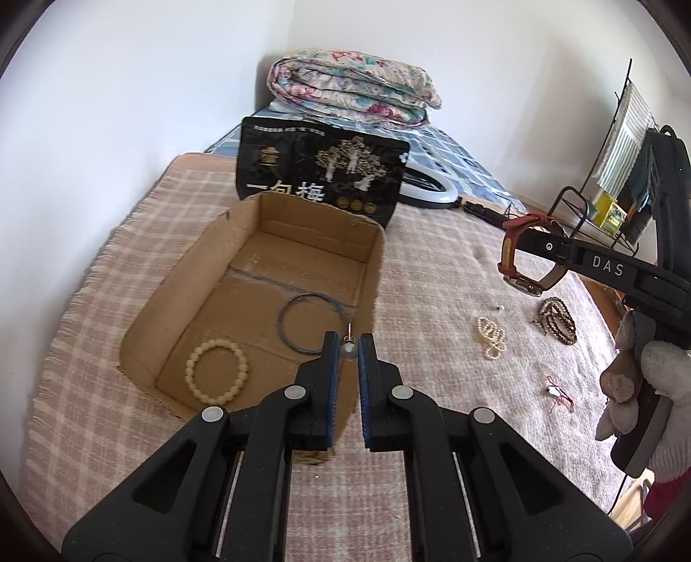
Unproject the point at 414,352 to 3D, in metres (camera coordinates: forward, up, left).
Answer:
(0.268, -0.086, -0.073)

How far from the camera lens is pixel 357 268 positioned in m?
0.336

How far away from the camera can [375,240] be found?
31.7 cm

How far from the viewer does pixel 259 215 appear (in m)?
0.332

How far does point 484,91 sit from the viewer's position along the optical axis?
1.253 metres

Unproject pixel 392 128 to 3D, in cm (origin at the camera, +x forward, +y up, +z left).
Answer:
(104.9, 63.8, -20.4)

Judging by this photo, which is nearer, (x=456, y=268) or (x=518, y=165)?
(x=456, y=268)

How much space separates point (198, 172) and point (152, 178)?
0.321ft

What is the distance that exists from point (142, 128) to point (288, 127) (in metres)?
0.275

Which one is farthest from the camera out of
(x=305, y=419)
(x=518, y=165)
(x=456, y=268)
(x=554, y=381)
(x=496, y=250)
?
(x=518, y=165)

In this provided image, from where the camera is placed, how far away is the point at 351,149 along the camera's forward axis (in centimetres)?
33.1

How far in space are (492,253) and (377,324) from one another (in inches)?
12.05

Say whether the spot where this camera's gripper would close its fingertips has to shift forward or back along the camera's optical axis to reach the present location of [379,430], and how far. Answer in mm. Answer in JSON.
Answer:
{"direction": "back", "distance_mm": 68}

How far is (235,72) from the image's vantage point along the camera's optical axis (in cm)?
60.4

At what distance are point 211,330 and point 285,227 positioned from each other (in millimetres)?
166

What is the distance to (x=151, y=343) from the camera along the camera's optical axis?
173 mm

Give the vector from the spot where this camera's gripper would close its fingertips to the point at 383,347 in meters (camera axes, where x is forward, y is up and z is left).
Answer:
(0.137, -0.043, -0.039)

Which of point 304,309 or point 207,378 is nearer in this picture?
point 207,378

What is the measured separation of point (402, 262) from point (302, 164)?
7.68 inches

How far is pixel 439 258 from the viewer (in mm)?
398

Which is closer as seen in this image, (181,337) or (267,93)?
(181,337)

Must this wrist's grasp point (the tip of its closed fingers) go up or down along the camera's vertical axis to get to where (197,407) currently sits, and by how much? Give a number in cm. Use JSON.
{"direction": "down", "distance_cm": 7.7}

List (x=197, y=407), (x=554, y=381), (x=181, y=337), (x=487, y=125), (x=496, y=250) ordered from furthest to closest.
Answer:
(x=487, y=125), (x=496, y=250), (x=554, y=381), (x=181, y=337), (x=197, y=407)

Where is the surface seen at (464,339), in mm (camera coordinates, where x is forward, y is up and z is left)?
(292, -81, -141)

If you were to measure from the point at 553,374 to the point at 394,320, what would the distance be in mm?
255

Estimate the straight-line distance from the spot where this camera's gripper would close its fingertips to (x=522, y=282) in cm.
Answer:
13.9

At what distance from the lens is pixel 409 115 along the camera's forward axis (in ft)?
3.327
